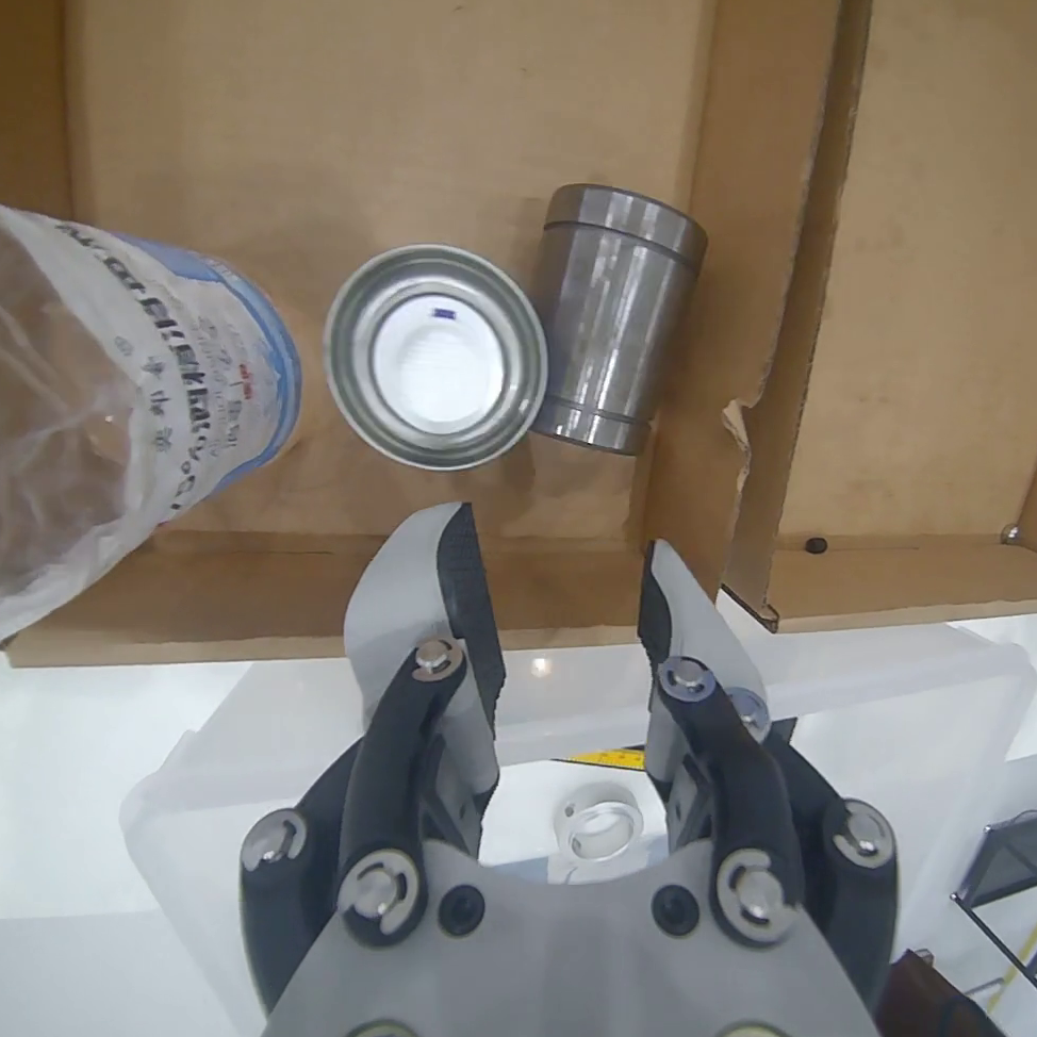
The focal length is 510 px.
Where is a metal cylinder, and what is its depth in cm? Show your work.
Location: (618, 267)
Opposite edges: (572, 440), (635, 194)
Apparent size = sqrt((635 - 572)^2 + (440 - 194)^2) = 254 px
Real size: about 7.0 cm
Depth = focal length * real size / apparent size = 510 * 7.0 / 254 = 14.1 cm
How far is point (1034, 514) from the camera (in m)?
0.270
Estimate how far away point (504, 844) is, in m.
0.287
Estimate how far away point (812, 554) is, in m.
0.248
